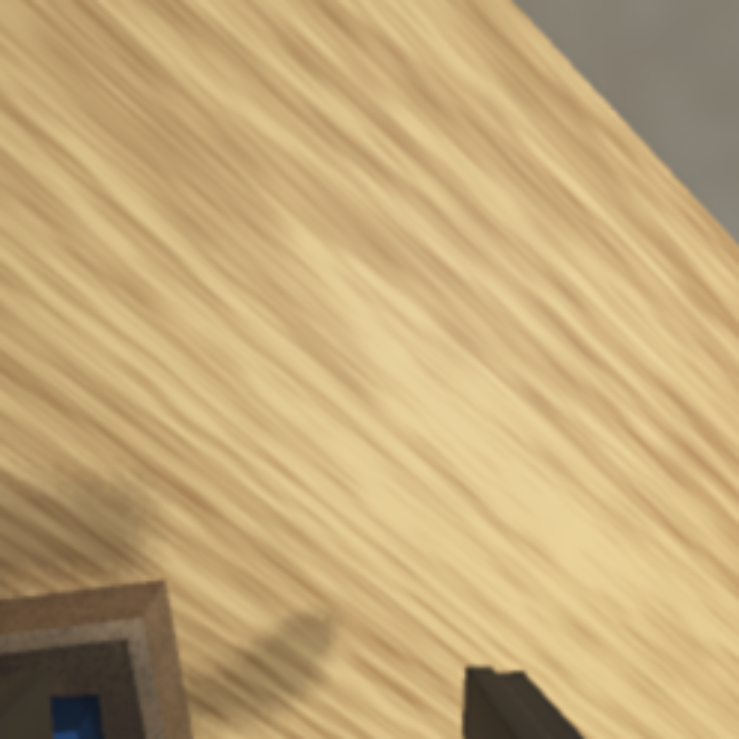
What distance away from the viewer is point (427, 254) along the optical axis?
27.0 cm

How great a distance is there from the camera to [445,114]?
274 millimetres

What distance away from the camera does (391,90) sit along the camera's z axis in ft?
0.889

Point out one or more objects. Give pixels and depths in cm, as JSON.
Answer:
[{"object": "tray", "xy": [102, 671], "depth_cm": 23.3}]

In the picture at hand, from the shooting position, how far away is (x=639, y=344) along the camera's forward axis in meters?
0.283

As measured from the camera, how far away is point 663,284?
285mm

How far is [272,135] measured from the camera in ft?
0.861

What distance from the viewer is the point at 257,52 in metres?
0.263

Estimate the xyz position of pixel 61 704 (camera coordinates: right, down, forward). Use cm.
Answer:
(-13.8, 14.8, 22.1)

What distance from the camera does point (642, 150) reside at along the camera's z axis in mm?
286

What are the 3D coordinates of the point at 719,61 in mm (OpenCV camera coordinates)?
(217, -179, 486)
